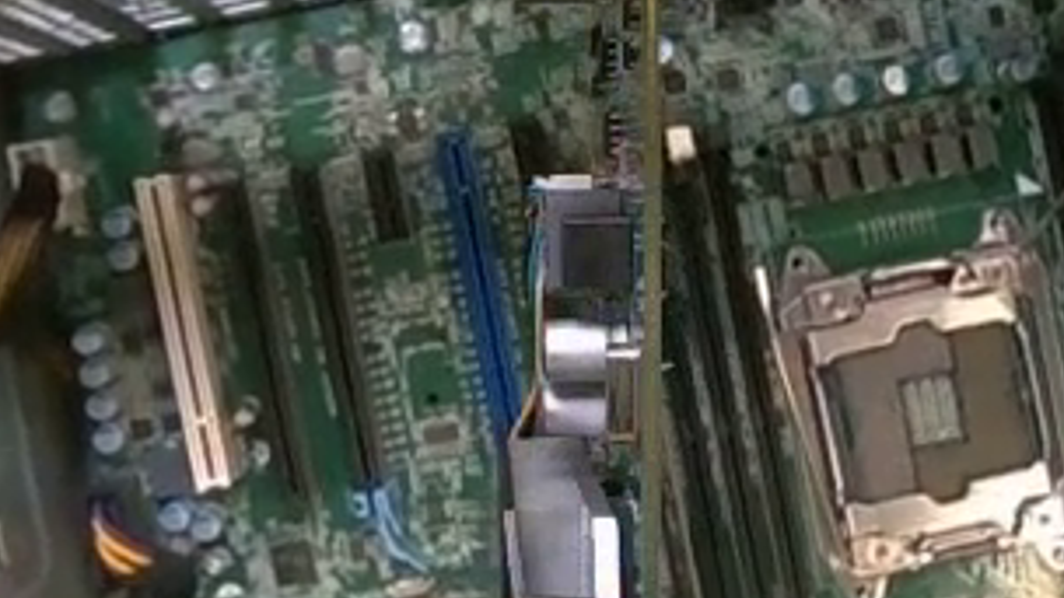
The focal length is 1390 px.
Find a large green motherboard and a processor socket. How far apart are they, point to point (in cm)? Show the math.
Large green motherboard: at (866, 54), depth ~ 37.9 cm
Processor socket: at (929, 403), depth ~ 38.0 cm
Offset across the image ~ 9.8 cm
Depth offset = 38.0 - 37.9 = 0.1 cm
Distance = sqrt(offset across the image**2 + depth offset**2) = sqrt(9.8**2 + 0.1**2) = 9.8 cm
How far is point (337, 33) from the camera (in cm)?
38.1
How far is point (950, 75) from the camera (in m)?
0.373
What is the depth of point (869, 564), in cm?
37.9
